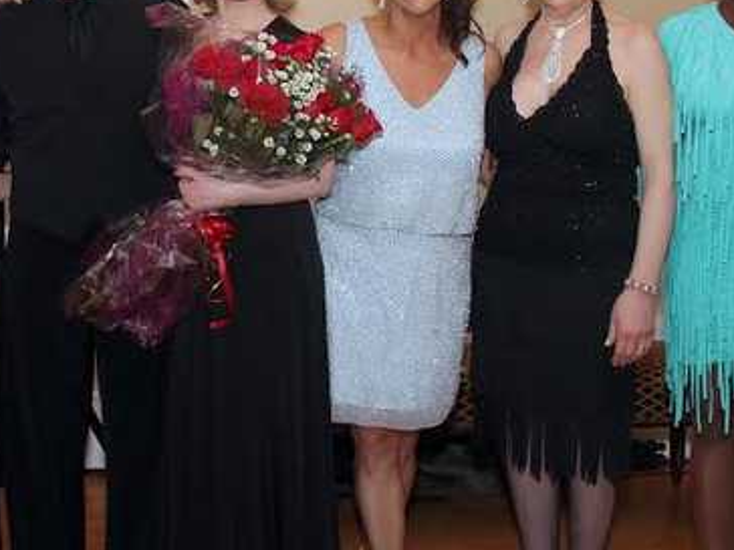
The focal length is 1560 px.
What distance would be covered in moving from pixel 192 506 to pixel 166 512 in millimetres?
66

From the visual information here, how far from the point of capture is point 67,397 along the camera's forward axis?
10.9ft

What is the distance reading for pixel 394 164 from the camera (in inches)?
123

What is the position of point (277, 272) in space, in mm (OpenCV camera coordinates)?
(-179, -4, 3106)

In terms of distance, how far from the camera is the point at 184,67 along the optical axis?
2.98 m

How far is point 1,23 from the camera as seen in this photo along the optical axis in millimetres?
3237

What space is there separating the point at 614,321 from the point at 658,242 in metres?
0.18

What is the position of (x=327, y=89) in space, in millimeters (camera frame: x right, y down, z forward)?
(-74, -349, 2919)

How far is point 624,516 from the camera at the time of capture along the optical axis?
4.58 meters

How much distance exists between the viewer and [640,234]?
3.13 metres

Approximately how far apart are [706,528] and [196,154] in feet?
4.44

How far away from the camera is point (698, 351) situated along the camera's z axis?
323 centimetres

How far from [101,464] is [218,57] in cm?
244

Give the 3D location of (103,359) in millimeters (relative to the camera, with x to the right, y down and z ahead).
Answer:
(-562, 181, 3324)

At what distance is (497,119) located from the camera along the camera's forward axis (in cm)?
318

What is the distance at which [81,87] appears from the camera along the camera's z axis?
3165 millimetres

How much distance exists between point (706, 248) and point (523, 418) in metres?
0.52

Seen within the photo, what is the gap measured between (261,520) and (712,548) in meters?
0.98
